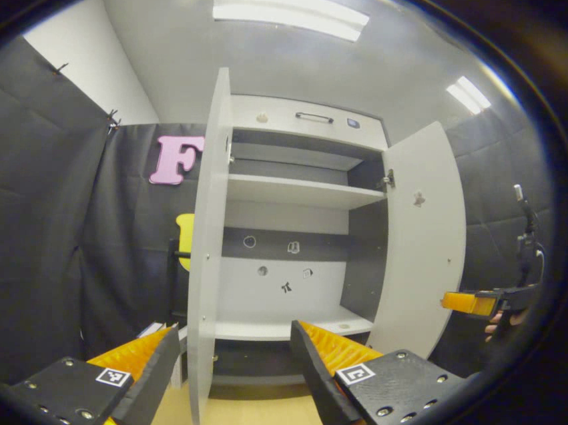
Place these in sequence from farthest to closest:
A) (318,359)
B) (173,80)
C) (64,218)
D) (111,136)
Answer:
(173,80) → (111,136) → (64,218) → (318,359)

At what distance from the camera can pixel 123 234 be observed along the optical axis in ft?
2.518

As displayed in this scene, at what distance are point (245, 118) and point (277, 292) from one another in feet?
2.222

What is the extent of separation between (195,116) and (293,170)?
2117 millimetres

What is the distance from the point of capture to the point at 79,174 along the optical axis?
62.1cm

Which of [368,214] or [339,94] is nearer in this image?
[368,214]

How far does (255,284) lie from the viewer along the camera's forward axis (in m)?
0.724

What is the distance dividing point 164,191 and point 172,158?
0.216m

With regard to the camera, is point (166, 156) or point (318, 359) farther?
point (166, 156)

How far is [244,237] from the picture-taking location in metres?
0.730

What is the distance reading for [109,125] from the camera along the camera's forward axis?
0.841 metres

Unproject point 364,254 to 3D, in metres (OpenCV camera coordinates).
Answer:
(0.296, 0.165, 0.719)

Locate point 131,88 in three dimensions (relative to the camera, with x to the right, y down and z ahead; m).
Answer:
(-1.274, -1.352, 1.254)

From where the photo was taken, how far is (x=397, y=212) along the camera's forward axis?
0.552 metres

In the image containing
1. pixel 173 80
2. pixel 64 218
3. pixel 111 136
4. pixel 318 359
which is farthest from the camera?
pixel 173 80

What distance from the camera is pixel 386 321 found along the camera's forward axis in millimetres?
490

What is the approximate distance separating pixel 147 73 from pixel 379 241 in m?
2.338

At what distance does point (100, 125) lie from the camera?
75.5 centimetres

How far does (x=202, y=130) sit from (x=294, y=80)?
1219mm

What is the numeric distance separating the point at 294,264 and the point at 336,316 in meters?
0.279

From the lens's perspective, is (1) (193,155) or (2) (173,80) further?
(2) (173,80)

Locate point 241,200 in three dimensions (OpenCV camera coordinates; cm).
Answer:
(-14.4, -4.6, 72.4)

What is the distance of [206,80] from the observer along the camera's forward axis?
1.622m
